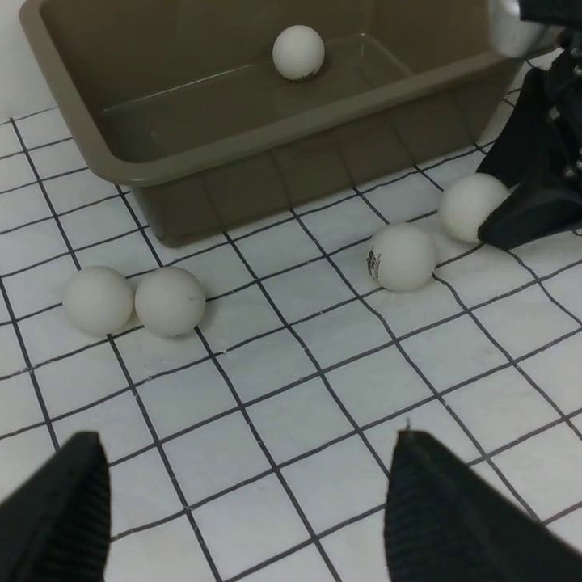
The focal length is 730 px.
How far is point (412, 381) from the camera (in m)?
0.40
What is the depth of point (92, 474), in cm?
10.2
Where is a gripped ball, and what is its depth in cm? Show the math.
Position in the image: (468, 205)
Edges: (449, 235), (488, 175)
Span in the image = sqrt((488 - 449)^2 + (235 - 175)^2) = 72 px
True span: about 4.2 cm
Depth = focal length * true span / span in the image = 730 * 4.2 / 72 = 42.6 cm
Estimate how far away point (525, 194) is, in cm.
37.5
